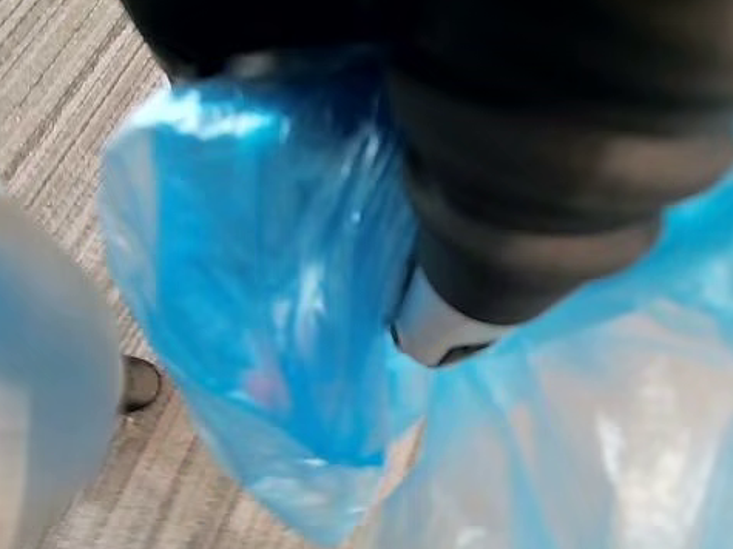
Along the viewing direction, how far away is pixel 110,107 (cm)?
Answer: around 60.5 centimetres
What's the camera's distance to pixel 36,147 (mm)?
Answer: around 561 millimetres
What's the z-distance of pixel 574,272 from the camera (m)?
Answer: around 0.072 metres
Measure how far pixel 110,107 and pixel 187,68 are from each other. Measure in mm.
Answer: around 618 millimetres
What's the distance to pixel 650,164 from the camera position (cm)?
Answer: around 5.7 centimetres
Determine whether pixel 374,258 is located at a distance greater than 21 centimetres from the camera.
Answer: no
